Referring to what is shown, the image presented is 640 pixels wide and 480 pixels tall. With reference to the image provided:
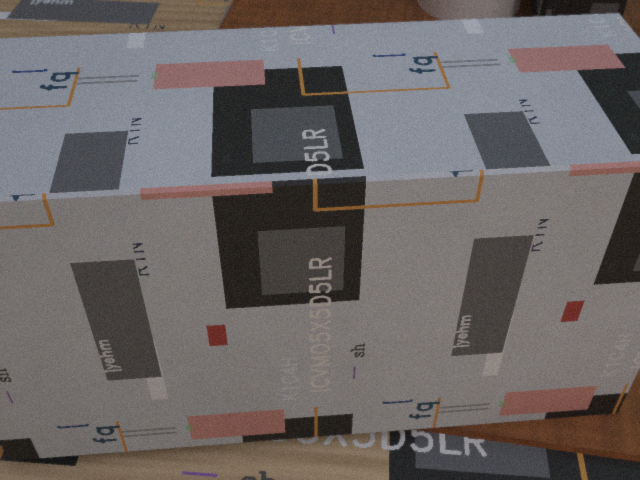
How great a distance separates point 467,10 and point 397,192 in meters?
0.260

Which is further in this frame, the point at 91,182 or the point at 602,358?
the point at 602,358

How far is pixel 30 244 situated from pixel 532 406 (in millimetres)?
138

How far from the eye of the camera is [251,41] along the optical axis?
0.187 metres

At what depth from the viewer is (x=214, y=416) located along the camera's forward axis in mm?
198

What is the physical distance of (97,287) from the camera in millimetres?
161

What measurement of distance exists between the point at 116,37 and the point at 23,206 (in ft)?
0.205

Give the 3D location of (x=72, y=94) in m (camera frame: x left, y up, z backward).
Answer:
(0.056, 0.033, -0.169)

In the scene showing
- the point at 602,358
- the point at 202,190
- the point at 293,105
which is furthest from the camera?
the point at 602,358

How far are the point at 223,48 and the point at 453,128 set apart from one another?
0.203ft

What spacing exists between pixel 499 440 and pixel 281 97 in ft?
0.376

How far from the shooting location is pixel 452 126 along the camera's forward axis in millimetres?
160

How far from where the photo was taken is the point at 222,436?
0.204 meters

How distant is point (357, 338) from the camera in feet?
0.593

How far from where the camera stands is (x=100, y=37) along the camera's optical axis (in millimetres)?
188

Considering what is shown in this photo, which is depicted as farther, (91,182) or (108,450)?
(108,450)

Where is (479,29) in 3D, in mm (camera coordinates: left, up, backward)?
(-41, 54, -191)

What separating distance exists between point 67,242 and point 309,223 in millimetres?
49

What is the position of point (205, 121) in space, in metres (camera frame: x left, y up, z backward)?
(0.025, 0.025, -0.161)

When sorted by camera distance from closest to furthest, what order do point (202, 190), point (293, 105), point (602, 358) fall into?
point (202, 190) < point (293, 105) < point (602, 358)

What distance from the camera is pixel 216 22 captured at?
1.288 ft

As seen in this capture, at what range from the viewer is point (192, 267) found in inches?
6.28
